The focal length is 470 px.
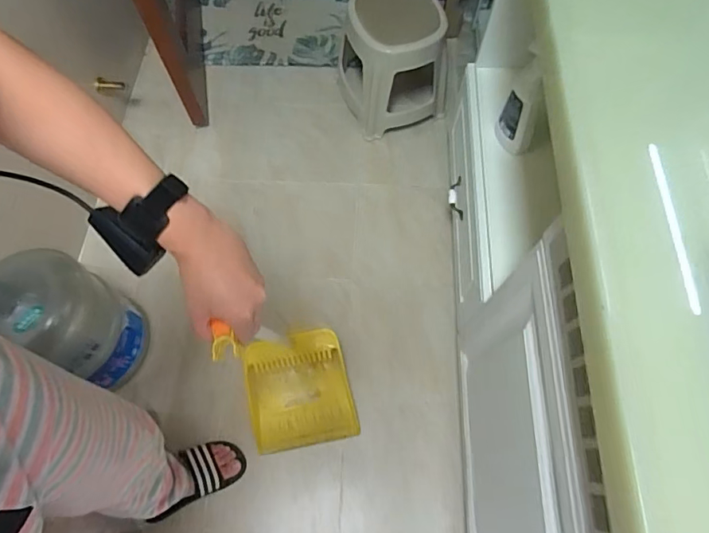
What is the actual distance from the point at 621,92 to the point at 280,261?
3.360 ft

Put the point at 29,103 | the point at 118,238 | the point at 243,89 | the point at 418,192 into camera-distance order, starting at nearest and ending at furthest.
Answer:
the point at 29,103 < the point at 118,238 < the point at 418,192 < the point at 243,89

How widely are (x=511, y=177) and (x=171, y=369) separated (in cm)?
95.3

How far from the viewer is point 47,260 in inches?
37.25

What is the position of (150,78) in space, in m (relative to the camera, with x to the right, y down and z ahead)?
(-0.675, -0.621, 1.471)

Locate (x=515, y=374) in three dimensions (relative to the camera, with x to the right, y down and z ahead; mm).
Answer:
(312, 207, 978)

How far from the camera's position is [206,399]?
1.208 m

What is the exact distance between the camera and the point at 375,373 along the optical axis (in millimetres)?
1256

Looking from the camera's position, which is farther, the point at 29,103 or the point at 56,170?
the point at 56,170

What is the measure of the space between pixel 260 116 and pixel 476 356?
1001mm

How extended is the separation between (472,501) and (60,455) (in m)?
0.747

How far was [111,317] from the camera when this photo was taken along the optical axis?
99.1 centimetres

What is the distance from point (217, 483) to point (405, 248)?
29.69 inches

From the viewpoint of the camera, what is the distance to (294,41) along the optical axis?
1.631 m

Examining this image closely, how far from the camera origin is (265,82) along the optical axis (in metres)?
1.556

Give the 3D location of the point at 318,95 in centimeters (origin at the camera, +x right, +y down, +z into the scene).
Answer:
(-12.1, -56.7, 151.4)

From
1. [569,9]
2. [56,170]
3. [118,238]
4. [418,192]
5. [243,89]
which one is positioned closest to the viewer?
[56,170]

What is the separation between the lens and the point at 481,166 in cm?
106.8

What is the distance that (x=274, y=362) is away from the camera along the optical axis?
1117 millimetres

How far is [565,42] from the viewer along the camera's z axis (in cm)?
122.3

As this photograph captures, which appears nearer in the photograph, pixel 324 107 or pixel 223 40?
pixel 324 107

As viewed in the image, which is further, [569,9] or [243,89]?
[243,89]

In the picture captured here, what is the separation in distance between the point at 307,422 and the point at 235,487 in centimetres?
21.2
